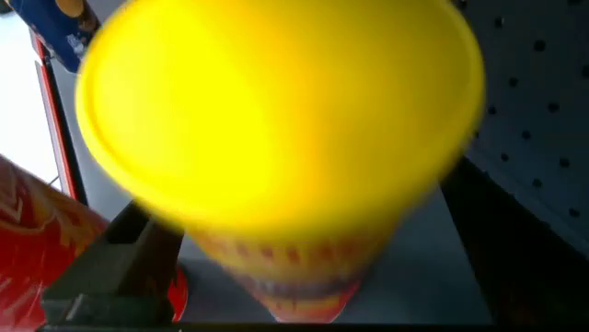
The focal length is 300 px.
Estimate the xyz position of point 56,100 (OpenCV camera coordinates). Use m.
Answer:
(-0.265, -0.077, 0.341)

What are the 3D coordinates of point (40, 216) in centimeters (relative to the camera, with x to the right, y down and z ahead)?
(-8.9, 1.7, 10.7)

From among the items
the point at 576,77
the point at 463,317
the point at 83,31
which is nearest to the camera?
the point at 576,77

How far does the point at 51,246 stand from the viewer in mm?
108

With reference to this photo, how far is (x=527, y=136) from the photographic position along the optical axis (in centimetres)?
18.6

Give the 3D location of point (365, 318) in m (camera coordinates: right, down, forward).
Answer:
(0.051, 0.102, 0.206)

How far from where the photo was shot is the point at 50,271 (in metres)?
0.108

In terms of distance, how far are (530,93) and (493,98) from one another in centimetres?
2.2

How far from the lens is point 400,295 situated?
0.213 m

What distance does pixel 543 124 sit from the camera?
172 millimetres

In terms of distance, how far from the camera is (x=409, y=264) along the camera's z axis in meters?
0.223

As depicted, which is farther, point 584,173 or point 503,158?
point 503,158

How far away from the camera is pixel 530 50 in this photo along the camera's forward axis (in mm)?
161

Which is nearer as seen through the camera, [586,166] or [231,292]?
[586,166]

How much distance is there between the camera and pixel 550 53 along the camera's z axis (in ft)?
0.503

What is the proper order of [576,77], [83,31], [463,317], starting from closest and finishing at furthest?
[576,77], [463,317], [83,31]

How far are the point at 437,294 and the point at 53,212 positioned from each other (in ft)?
0.746

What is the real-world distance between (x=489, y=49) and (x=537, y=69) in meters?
0.029

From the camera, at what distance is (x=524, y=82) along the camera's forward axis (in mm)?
171

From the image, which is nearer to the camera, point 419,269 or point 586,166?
point 586,166

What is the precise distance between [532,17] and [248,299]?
0.786 ft

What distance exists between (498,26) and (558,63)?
36mm

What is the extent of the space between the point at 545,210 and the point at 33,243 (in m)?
0.269
